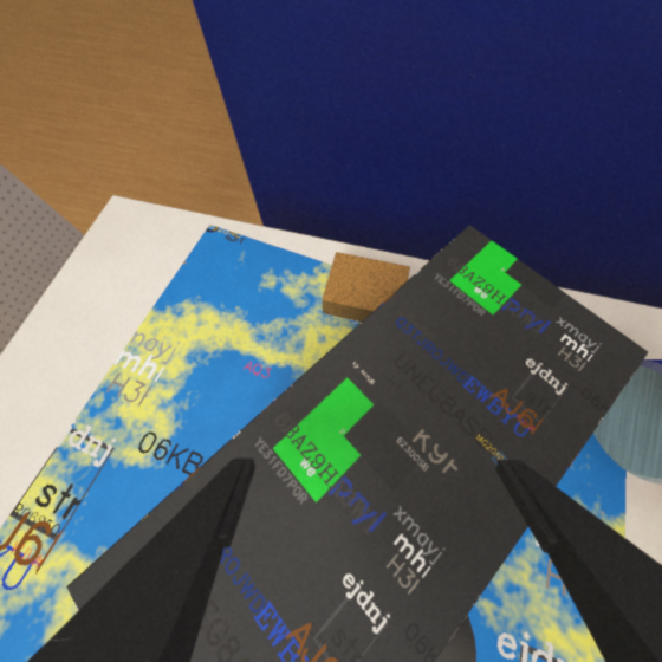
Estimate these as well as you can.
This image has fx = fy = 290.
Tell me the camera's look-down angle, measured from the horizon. 68°.
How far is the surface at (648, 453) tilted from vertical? 0°.
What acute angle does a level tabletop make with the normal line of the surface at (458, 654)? 61°.
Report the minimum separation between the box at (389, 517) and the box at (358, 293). 0.2 inches.
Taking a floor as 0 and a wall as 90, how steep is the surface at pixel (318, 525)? 0°.
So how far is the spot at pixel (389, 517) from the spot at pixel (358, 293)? 7.3 inches.
